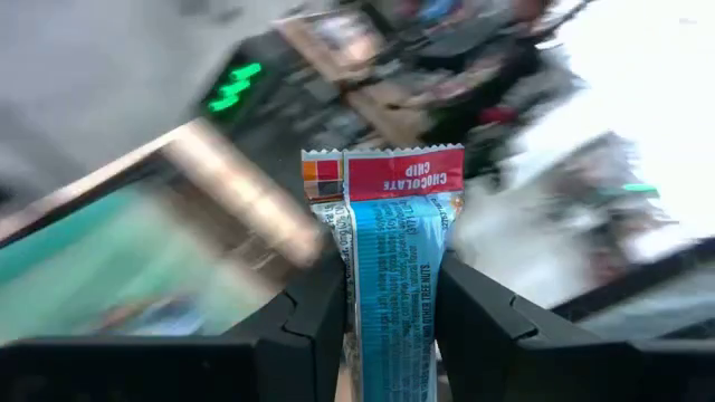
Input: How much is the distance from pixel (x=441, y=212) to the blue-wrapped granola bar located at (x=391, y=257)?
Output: Going straight from pixel (x=441, y=212) to the blue-wrapped granola bar located at (x=391, y=257) covers 16 mm.
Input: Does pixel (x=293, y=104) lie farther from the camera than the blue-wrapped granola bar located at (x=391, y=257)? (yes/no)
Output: Yes
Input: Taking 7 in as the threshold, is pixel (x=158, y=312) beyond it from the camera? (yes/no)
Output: Yes
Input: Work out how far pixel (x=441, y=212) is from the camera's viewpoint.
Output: In camera coordinates, pixel (x=441, y=212) has a depth of 85 mm.
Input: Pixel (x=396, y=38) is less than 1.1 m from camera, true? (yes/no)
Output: No
